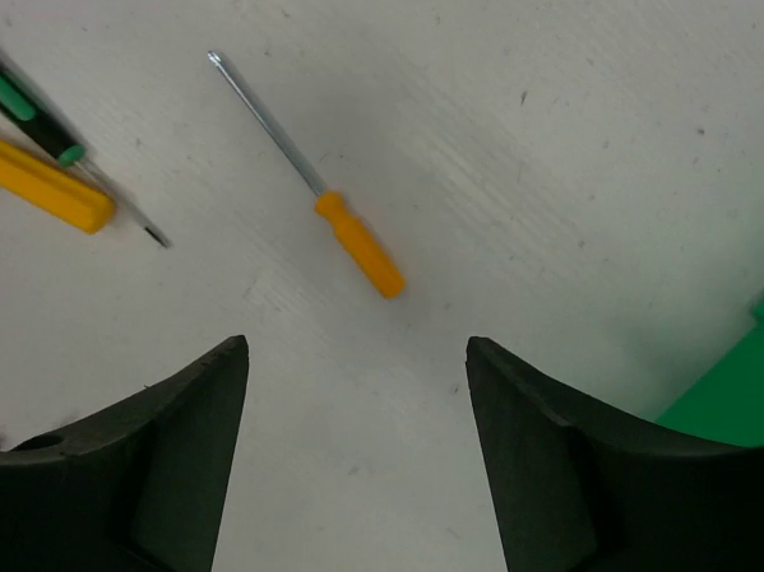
**Question:** If the orange-handled screwdriver @ [351, 233] and the yellow-handled screwdriver @ [0, 163] exchange spots in this image, where does the yellow-handled screwdriver @ [0, 163] sit relative to the orange-handled screwdriver @ [351, 233], left or right?
**Answer:** right

**Question:** To grab the orange-handled screwdriver @ [351, 233] from the side while staying clear of the yellow-handled screwdriver @ [0, 163], approach from its left or right side, camera's view?
**Answer:** right

